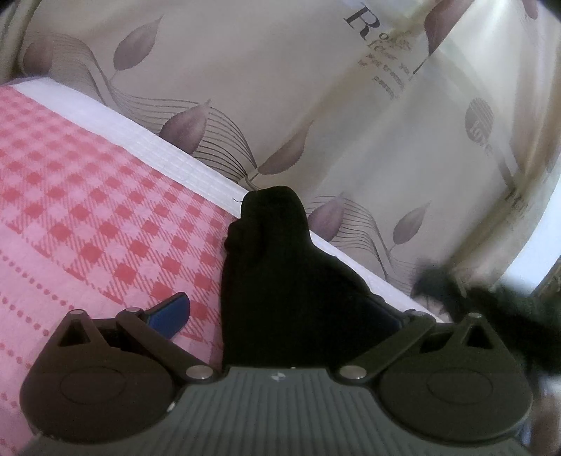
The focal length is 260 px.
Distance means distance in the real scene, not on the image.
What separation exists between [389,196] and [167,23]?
410mm

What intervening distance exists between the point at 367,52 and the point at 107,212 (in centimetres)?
34.1

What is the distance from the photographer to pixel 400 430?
0.039 m

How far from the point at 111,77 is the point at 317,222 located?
0.382 m

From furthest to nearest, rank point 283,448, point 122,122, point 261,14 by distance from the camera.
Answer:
1. point 122,122
2. point 261,14
3. point 283,448

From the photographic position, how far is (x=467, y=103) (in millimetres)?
295

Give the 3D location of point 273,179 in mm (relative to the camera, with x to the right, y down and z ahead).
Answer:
(-7, -72, 348)

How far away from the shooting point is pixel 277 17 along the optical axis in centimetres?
24.5

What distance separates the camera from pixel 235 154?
0.340 meters

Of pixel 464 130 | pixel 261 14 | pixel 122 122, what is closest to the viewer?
pixel 261 14

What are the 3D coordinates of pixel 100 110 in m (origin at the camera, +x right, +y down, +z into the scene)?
(-0.237, -0.164, 0.262)

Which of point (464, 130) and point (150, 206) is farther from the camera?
point (464, 130)

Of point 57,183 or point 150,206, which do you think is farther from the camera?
point 150,206

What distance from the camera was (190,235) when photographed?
0.212 meters

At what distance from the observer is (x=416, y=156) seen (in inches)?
13.67

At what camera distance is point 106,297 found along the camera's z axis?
11.9 centimetres

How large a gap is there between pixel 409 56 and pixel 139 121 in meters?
0.352

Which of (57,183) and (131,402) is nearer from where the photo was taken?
(131,402)

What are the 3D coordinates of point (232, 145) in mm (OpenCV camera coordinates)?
(-62, -117, 334)

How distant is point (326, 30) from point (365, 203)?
25.9 cm

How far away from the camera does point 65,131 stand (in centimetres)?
18.7

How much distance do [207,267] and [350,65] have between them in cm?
29.3

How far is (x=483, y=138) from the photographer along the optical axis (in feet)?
1.065
